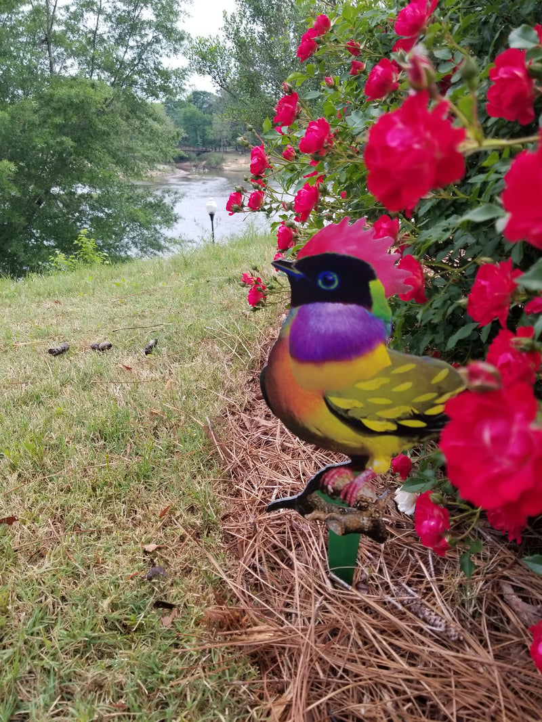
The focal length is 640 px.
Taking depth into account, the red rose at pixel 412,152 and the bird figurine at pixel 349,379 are 28cm apart.
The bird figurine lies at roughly 60cm from the camera.
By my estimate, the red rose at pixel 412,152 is 35cm from the camera.
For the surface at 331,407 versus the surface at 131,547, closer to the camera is the surface at 331,407.
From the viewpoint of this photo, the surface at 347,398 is 60cm away.
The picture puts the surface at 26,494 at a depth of 89cm.
